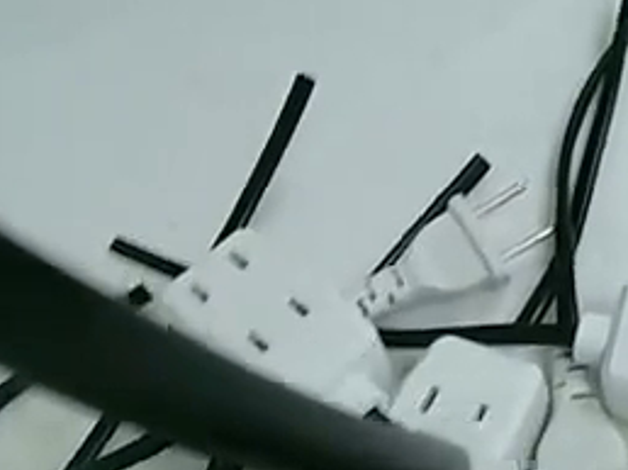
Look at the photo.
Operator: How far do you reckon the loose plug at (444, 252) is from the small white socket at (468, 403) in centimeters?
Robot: approx. 4.9 cm
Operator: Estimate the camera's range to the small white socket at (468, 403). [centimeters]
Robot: approx. 23.5 cm
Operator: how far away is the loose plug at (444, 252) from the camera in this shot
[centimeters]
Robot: approx. 27.2 cm
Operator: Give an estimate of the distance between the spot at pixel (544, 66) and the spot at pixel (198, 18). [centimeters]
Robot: approx. 11.8 cm
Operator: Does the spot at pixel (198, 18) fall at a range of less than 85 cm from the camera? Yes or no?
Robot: yes
